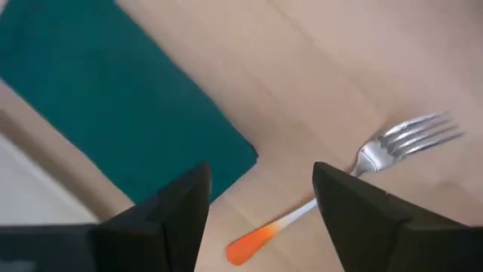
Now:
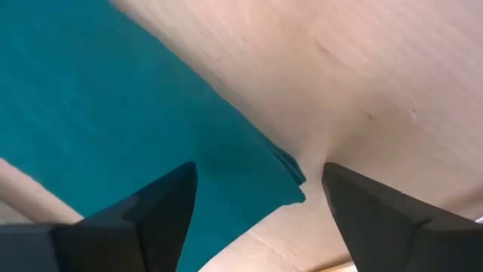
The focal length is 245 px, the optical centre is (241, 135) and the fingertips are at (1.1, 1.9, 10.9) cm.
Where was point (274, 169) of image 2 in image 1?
[241, 150]
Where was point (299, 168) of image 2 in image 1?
[254, 150]
